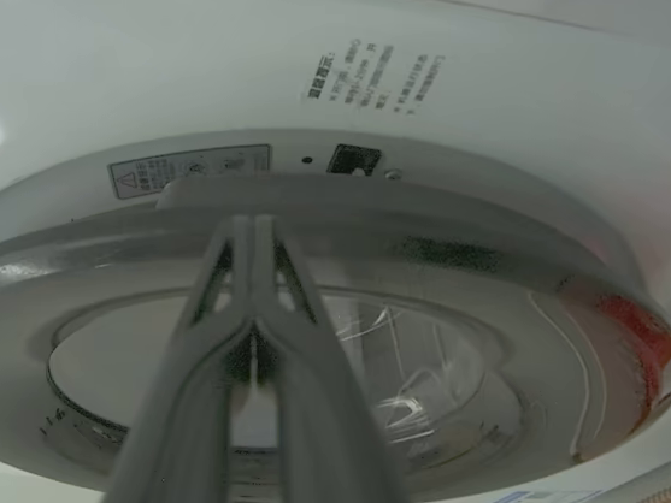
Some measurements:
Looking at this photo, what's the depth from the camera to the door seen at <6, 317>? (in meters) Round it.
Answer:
0.27 m.
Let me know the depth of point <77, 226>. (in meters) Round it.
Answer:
0.22 m.
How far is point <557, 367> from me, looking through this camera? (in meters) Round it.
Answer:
0.34 m.
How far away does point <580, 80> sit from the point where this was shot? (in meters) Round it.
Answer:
0.24 m.
